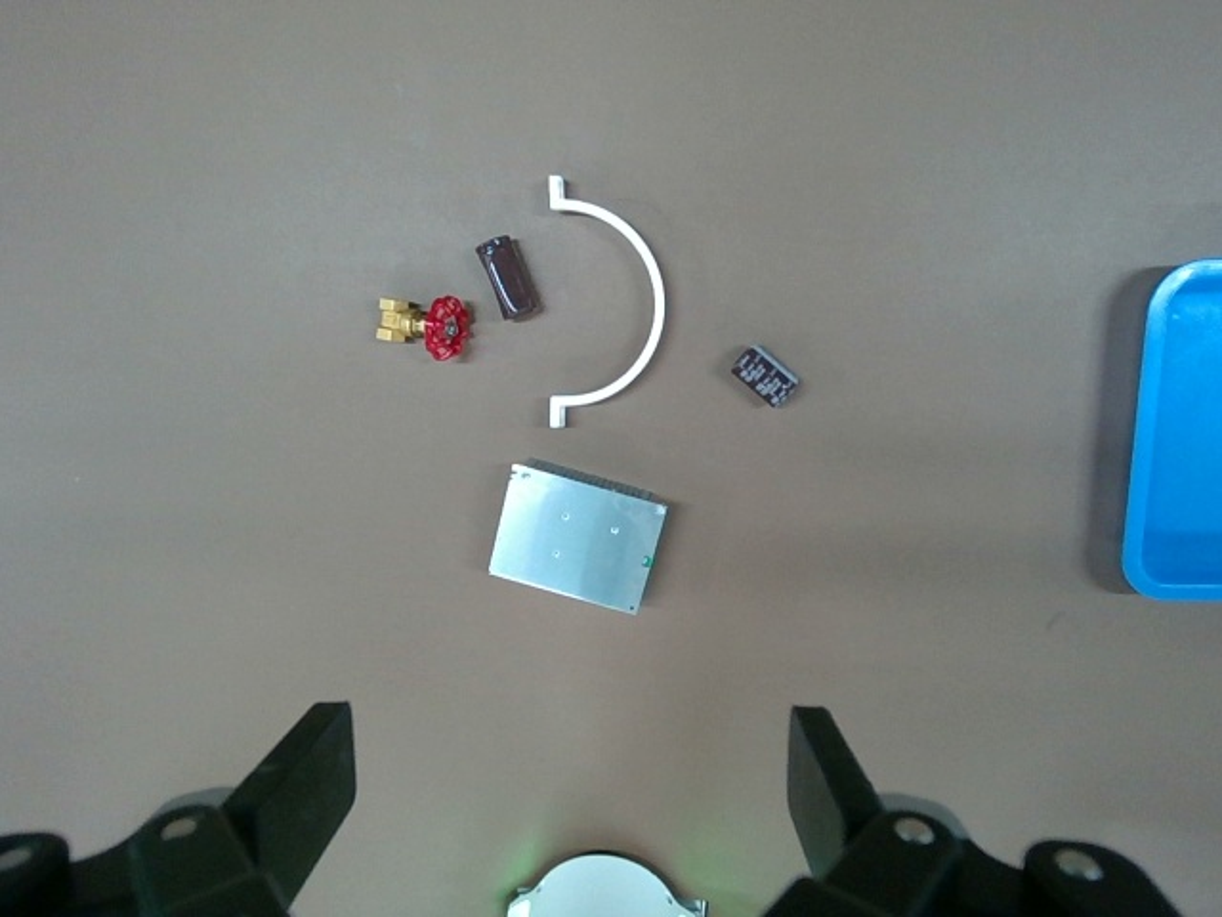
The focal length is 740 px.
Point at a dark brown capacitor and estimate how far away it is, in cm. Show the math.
Pixel: (505, 277)
Edges: (493, 240), (524, 318)
Apparent size = sqrt((524 - 493)^2 + (318 - 240)^2) = 84 px
Actual size ≈ 6.5 cm
Distance = focal length * actual size / apparent size = 740 * 6.5 / 84 = 57.3 cm
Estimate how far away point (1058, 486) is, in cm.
60.4
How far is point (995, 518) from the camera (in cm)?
61.4
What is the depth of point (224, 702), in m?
0.71
